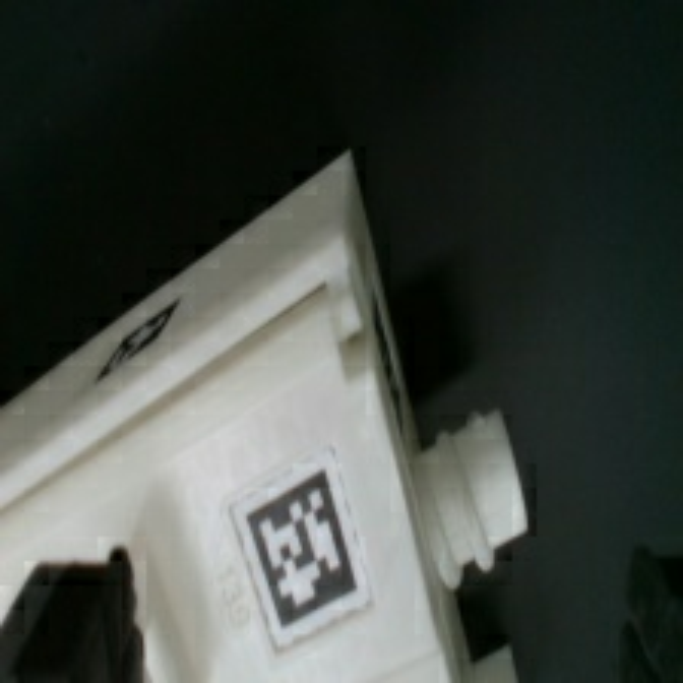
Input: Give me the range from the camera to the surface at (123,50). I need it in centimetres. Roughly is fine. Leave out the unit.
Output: 14
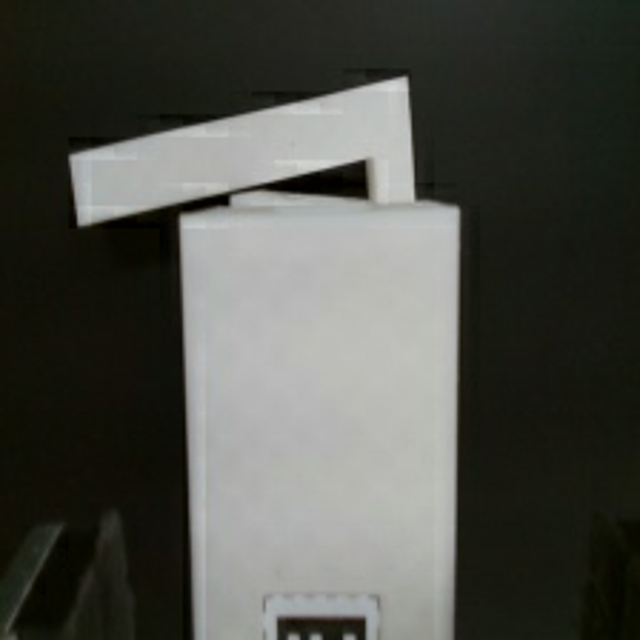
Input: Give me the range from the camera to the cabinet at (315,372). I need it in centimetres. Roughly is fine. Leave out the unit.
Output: 10
